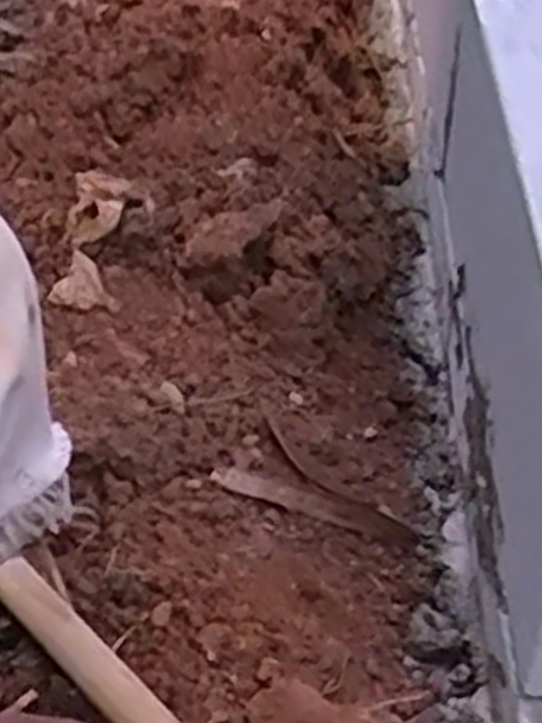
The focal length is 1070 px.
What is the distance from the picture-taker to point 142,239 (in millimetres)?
921

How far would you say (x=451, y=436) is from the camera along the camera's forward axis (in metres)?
0.901

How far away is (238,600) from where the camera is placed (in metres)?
0.668

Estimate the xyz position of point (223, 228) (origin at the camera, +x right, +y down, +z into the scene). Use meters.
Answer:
(-0.038, -0.107, 0.904)

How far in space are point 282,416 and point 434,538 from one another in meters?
0.150

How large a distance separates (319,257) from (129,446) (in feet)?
0.989

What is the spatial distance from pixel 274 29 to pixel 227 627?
2.896 feet

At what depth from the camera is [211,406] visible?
0.794 meters

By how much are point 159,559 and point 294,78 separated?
73.5cm

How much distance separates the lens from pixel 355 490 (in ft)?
2.741

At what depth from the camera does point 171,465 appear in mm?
740

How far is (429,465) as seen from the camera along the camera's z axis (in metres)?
0.897

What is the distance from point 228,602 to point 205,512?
0.078 metres

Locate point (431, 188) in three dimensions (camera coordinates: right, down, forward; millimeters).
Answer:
(169, -178, 1145)

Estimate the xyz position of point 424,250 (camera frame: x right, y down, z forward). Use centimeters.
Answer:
(15.8, -11.1, 111.2)

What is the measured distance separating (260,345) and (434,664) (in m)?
0.296

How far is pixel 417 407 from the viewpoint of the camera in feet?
3.149

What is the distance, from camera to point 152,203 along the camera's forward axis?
3.093 ft
